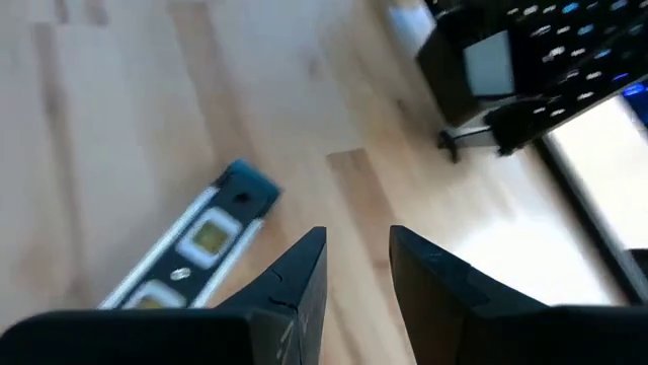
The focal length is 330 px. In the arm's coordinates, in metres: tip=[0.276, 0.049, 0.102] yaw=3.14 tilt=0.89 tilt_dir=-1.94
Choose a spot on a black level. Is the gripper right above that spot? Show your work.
Black level: at (192, 253)
Where the gripper would land: (269, 288)
Gap right in the image ≈ -0.050 m
Gap up in the image ≈ 0.014 m
Image right, in the arm's axes = (cos(yaw), sin(yaw)) = (cos(3.14), sin(3.14)) = (-1.000, 0.002)
Image up, in the arm's axes = (-sin(yaw), cos(yaw)) = (-0.002, -1.000)
Move = gap right × image right + gap up × image up = -0.050 × (-1.000, 0.002) + 0.014 × (-0.002, -1.000) = (0.050, -0.014) m
New position = tip + move = (0.276, 0.049) + (0.050, -0.014) = (0.326, 0.035) m
Distance to move = √(0.050² + (-0.014)²) = 0.052 m
Lined up (within 0.02 m)? 0.052 ≥ 0.02, so no
